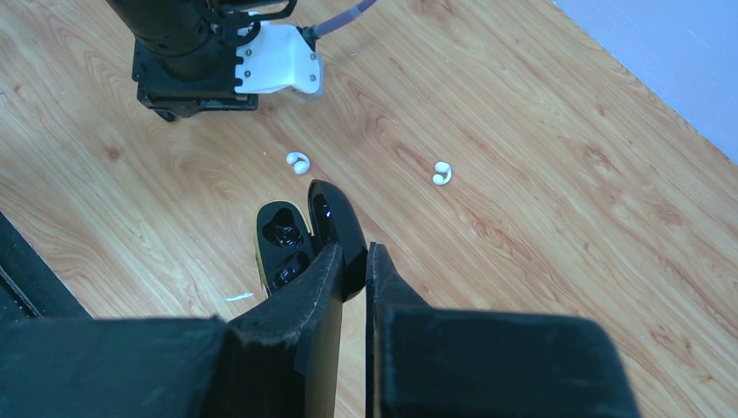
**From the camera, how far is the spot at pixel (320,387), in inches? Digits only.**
3.6

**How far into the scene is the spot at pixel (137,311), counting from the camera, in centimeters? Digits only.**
36.9

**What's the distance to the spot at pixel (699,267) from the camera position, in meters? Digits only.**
0.467

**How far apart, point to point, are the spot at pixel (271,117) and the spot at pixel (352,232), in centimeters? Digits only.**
33.8

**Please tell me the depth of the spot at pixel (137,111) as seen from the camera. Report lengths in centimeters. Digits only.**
42.2

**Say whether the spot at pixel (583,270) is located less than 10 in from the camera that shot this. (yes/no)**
no

